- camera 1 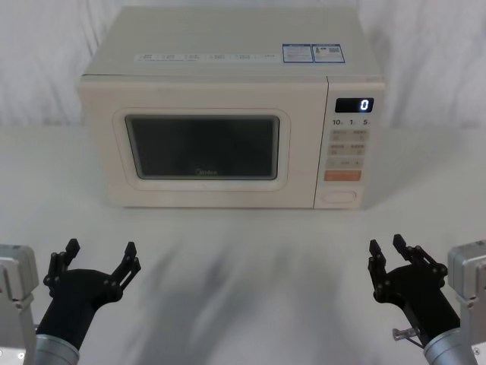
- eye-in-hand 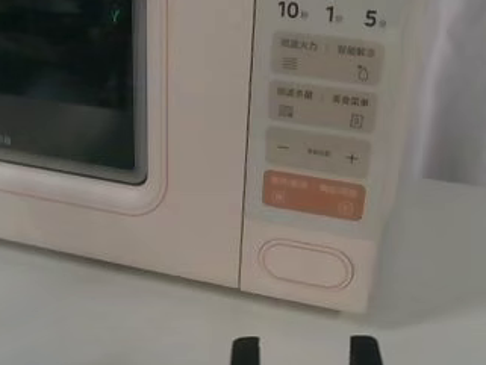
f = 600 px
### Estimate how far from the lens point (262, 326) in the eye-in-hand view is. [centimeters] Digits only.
37.2

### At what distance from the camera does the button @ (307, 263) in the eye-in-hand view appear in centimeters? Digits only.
35.9

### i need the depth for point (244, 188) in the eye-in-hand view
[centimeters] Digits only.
35.3

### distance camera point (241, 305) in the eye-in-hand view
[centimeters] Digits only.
39.2

